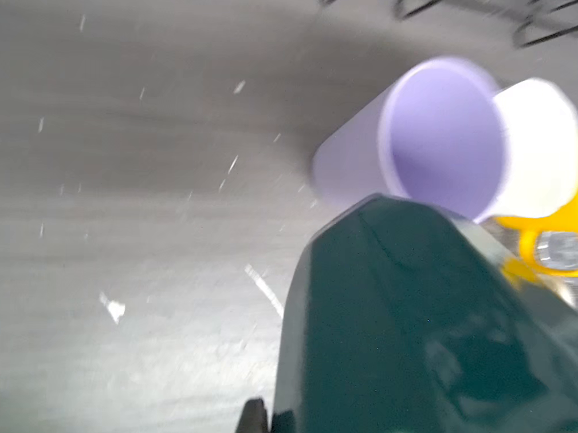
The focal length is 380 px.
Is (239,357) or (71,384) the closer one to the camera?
(71,384)

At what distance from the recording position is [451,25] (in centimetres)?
37.7

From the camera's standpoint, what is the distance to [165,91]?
0.882 ft

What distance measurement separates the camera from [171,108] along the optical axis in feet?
0.887

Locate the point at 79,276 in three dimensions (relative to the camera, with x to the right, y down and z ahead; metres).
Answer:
(-0.137, 0.037, 0.247)

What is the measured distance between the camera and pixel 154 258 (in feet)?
0.872

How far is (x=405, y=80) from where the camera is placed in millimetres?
202

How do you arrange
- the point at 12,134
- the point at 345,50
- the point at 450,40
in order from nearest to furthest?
1. the point at 12,134
2. the point at 345,50
3. the point at 450,40

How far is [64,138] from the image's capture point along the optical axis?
242 millimetres

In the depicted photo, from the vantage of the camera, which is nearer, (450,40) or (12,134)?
(12,134)

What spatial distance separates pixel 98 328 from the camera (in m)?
0.255

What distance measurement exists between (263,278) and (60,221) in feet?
0.475

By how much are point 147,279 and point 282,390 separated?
210 millimetres

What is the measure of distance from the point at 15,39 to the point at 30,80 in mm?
25

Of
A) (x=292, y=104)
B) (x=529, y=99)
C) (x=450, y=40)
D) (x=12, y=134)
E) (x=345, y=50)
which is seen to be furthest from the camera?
(x=450, y=40)

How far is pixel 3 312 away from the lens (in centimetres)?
22.9

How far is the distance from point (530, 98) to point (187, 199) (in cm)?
24.6

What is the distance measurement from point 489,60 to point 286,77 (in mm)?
230

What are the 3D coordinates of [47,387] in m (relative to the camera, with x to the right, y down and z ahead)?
(-0.156, 0.103, 0.244)

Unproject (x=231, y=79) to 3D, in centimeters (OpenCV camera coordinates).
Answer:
(-4.4, -9.8, 28.8)

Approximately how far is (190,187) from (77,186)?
7.3 cm

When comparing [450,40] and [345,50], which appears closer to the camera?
[345,50]

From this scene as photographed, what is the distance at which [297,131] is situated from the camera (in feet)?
1.017
